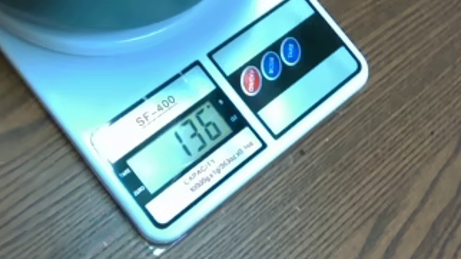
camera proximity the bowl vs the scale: bowl
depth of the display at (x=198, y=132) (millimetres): 227
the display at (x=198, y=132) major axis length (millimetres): 51
